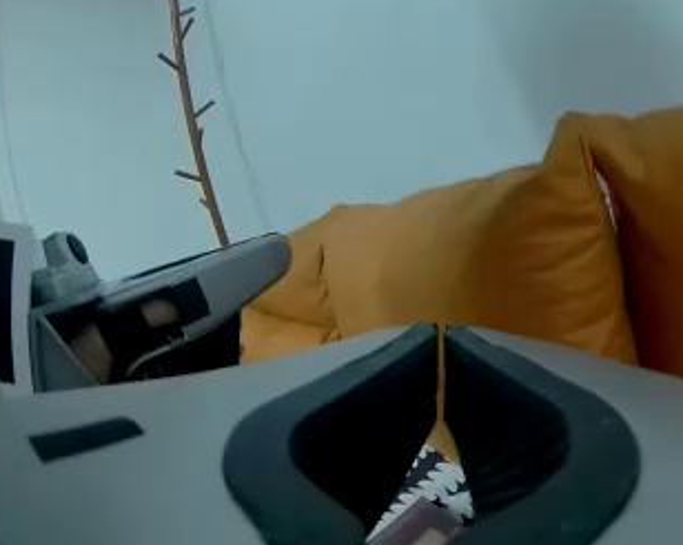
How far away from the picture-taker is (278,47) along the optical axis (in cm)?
76.0

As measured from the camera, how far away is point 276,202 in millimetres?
1154

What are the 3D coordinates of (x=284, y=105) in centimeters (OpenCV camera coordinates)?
(-17.2, -43.7, 84.8)

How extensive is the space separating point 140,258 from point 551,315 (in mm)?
1878

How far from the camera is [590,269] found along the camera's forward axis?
0.553 feet

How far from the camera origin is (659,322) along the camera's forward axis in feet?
0.510

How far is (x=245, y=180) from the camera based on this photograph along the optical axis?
130.1 cm

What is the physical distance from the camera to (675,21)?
15.6cm

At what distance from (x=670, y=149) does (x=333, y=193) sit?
0.758 m

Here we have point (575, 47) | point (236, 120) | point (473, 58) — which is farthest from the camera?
point (236, 120)

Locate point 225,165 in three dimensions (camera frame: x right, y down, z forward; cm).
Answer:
(-50.0, -41.8, 137.8)

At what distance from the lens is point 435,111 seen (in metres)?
0.475

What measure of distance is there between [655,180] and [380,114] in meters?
0.529

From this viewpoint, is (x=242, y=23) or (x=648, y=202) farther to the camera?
(x=242, y=23)

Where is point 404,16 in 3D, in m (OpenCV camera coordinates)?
(0.082, -0.403, 0.423)

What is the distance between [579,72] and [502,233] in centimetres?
28.0

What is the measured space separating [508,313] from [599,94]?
0.972 feet

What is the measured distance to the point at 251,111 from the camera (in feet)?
3.363

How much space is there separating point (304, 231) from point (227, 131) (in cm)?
78.2

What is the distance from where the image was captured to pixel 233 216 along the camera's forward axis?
1.476m

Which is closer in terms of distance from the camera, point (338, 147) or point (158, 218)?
point (338, 147)

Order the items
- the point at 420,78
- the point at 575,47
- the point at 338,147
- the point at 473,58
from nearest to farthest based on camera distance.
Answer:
the point at 575,47 < the point at 473,58 < the point at 420,78 < the point at 338,147

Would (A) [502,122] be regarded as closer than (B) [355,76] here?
Yes
